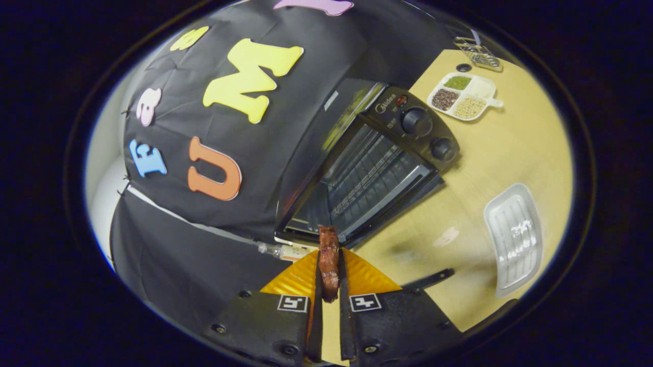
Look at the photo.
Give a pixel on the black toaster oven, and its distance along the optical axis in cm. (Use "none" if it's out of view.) (372,163), 36.6 cm
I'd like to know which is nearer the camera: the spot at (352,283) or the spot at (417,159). spot at (352,283)
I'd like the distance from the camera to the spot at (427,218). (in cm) 24.5
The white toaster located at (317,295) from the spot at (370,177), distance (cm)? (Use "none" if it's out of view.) none
